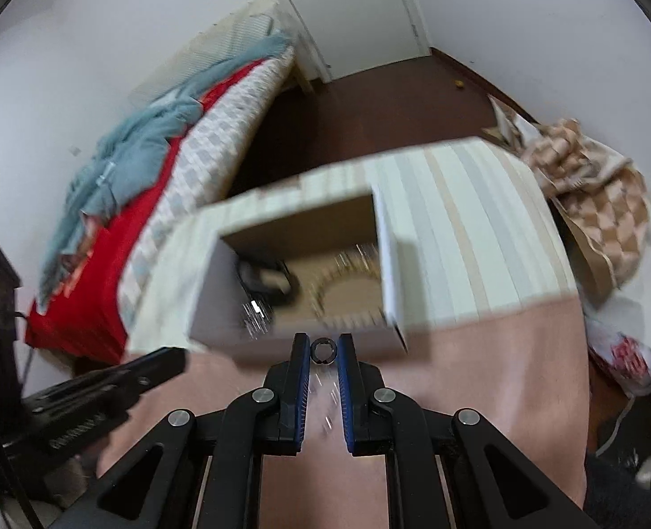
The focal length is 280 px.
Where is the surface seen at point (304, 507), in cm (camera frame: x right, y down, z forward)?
(-1.6, 19.8, 15.8)

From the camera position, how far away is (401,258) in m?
0.258

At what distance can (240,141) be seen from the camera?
719 mm

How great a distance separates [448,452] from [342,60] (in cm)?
236.8

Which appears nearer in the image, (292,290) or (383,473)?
(383,473)

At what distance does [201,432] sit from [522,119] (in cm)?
94.3

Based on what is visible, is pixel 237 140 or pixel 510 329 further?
pixel 237 140

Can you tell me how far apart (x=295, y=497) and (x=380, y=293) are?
198 millimetres

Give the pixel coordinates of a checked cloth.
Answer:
(600, 200)

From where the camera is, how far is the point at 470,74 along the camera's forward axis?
1172 millimetres

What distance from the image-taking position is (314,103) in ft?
5.617

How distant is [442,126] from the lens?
41.71 inches

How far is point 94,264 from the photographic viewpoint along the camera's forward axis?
47.9 cm

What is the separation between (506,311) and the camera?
188 mm

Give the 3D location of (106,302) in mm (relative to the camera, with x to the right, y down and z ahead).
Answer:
(-406, 67, 388)

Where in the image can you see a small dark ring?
(323, 350)

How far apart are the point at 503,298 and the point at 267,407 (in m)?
0.208

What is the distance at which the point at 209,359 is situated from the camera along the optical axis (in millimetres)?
280

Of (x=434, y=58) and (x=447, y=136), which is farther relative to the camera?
(x=434, y=58)
